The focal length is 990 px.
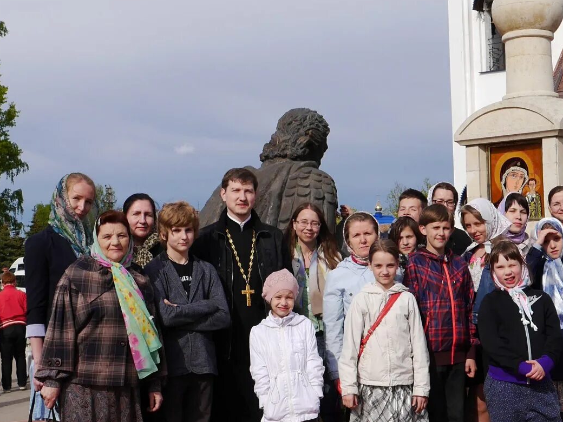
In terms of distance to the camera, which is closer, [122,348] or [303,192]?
[122,348]

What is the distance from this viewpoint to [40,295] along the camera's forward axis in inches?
211

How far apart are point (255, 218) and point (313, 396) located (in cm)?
119

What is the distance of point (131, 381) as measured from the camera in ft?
17.1

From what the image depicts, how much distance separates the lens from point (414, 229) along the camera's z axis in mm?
6081

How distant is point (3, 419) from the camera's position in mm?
11255

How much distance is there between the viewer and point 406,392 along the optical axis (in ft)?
18.3

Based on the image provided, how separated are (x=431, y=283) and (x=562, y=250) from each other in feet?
3.15

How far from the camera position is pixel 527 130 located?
916 cm

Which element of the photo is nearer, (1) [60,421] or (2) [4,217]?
(1) [60,421]

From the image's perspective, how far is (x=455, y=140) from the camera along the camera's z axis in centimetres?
989

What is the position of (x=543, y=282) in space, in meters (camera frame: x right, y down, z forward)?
(1.63, 0.44, 6.08)

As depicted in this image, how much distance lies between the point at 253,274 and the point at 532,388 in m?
1.77

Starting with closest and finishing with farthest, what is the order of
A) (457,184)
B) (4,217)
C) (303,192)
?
(303,192) < (457,184) < (4,217)

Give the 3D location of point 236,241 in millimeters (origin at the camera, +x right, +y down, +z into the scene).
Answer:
(-273, 183, 6026)

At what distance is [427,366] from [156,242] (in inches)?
79.5

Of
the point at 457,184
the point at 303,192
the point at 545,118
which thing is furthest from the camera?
the point at 457,184

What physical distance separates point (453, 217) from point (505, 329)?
1043 mm

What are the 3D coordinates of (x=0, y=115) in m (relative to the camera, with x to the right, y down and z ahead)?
(-12.10, -4.11, 43.38)

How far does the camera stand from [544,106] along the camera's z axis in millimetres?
9249

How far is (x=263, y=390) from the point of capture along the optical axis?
556 centimetres

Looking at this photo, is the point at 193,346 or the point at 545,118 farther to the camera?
the point at 545,118

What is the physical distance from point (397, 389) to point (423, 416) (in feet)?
0.72
